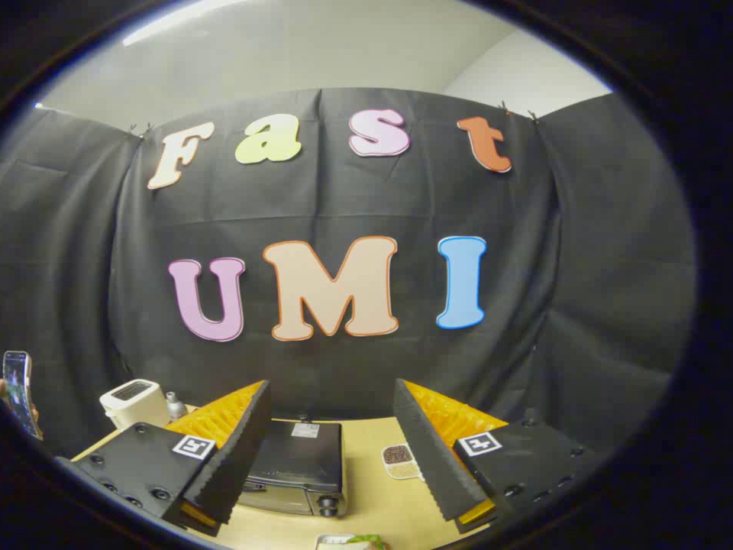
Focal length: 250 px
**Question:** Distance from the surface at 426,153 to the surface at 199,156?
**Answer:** 29.7 in.

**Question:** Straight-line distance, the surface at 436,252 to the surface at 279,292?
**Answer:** 17.8 in.

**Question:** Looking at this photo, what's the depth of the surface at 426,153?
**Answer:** 26.8 in.

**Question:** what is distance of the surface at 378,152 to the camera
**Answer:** 26.5 in.

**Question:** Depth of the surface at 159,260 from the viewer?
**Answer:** 24.6 in.

